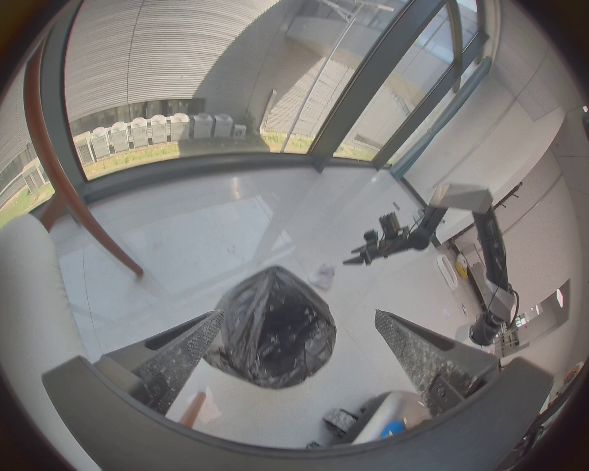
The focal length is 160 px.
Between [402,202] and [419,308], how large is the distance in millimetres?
1581

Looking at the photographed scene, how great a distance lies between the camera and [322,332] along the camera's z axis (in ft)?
1.035

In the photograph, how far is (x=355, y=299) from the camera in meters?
0.717

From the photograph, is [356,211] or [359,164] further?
[359,164]

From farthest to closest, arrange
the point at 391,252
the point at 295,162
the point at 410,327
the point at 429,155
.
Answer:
1. the point at 429,155
2. the point at 295,162
3. the point at 391,252
4. the point at 410,327

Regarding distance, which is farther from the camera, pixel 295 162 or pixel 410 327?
pixel 295 162

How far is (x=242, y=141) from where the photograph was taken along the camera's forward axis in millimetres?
772

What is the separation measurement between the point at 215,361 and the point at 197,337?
0.779ft

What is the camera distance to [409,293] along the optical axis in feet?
3.124

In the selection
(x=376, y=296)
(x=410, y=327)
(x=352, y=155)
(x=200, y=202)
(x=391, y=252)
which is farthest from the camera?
(x=352, y=155)

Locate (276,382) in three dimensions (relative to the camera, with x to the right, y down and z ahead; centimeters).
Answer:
(-3.1, 25.4, 21.8)

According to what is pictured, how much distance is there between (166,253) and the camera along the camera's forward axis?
456 mm

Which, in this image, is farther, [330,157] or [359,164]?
[359,164]

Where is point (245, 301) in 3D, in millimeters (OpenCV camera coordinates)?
(-90, 121, 280)

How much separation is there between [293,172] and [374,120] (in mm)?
1106

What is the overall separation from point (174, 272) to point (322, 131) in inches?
48.43

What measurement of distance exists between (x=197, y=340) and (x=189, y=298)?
1.592ft

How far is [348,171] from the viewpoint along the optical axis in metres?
1.544

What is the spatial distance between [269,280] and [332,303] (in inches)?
17.38

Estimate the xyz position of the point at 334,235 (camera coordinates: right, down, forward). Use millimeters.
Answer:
(231, -5, 894)

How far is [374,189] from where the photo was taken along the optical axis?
166.9cm

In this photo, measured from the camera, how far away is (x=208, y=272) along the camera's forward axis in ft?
1.638

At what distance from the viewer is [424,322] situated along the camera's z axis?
2.868 ft
